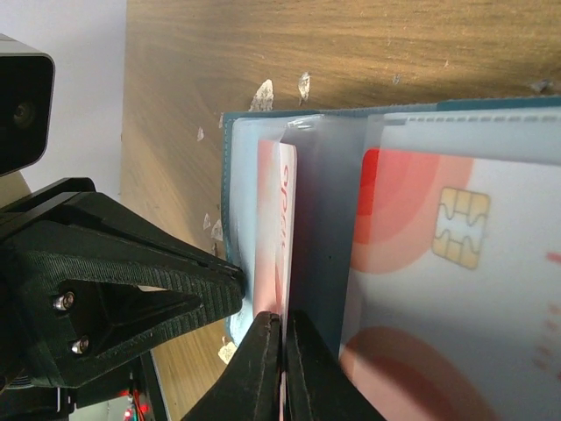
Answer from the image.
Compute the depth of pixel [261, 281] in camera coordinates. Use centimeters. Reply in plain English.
The camera is separated from pixel [261, 281] by 11.0cm.
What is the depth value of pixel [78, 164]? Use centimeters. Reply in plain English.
From the lens, pixel [78, 164] is about 54.0cm away.
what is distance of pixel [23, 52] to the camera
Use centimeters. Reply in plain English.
Looking through the camera, pixel [23, 52] is about 11.1cm away.
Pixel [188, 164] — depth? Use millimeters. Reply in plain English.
Seen from the camera, pixel [188, 164] lies at a depth of 226mm.
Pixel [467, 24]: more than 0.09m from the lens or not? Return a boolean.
false
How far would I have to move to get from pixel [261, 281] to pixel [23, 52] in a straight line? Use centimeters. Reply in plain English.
A string stretched from pixel [261, 281] to pixel [23, 52] would measure 10.8cm.
